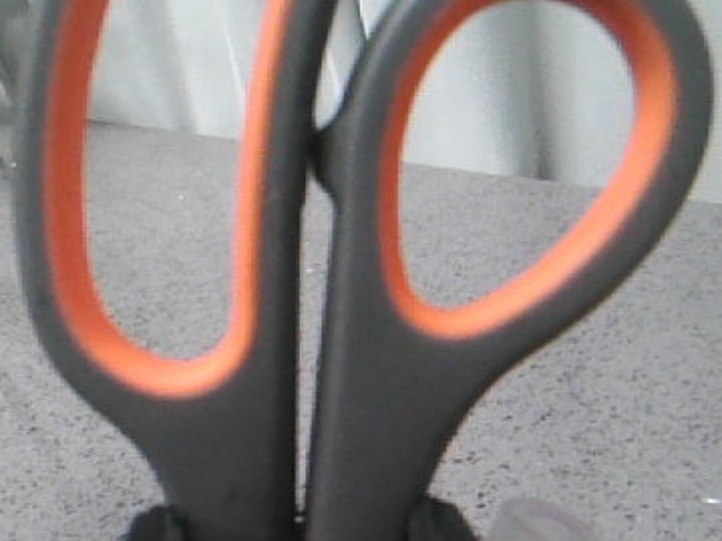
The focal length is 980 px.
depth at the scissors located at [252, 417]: 112 millimetres
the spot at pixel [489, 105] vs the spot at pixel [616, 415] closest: the spot at pixel [616, 415]
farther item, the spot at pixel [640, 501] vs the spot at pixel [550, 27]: the spot at pixel [550, 27]
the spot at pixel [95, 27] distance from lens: 111 millimetres
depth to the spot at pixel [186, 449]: 110 millimetres
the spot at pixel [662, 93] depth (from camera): 119 millimetres
